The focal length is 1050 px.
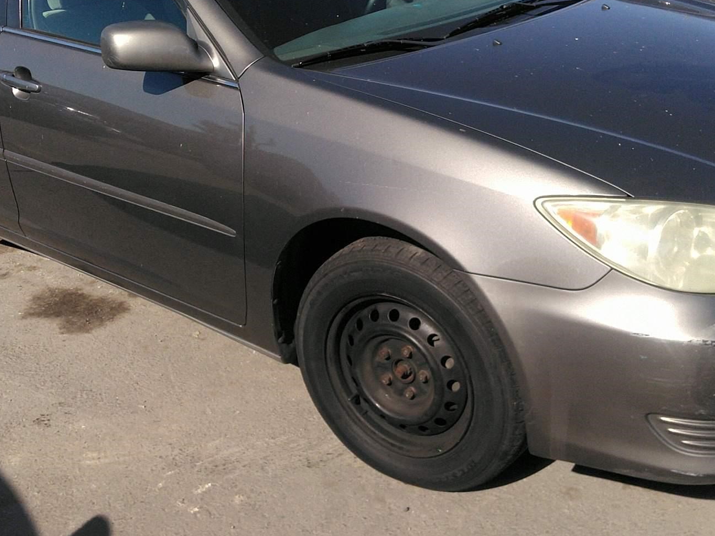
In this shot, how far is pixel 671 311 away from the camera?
2.38 meters

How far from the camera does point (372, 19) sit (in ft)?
10.9

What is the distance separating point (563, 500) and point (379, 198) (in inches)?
38.3

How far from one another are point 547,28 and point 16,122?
1854 millimetres

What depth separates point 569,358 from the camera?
248 centimetres

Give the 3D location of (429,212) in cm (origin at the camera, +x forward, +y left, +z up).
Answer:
(261, -18, 14)

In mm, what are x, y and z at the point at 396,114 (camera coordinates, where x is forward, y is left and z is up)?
(2721, -100, 400)

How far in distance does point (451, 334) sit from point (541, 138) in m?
0.54

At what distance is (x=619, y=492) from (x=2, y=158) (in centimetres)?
242

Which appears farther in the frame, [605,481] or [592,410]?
[605,481]

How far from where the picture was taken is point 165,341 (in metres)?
3.92

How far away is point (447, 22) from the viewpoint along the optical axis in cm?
334

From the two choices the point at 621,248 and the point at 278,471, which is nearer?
the point at 621,248

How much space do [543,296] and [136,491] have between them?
135 cm

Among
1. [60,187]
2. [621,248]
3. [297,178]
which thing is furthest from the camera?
[60,187]

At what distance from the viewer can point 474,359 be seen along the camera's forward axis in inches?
104

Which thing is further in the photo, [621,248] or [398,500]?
[398,500]

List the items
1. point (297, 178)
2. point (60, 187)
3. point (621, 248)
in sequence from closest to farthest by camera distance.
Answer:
point (621, 248) → point (297, 178) → point (60, 187)

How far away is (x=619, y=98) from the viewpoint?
283 cm

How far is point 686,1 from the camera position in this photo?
12.7 ft

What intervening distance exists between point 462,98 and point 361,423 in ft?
3.14

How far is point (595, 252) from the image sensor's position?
2433 mm

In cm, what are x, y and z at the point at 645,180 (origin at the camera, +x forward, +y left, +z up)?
(248, -67, 21)
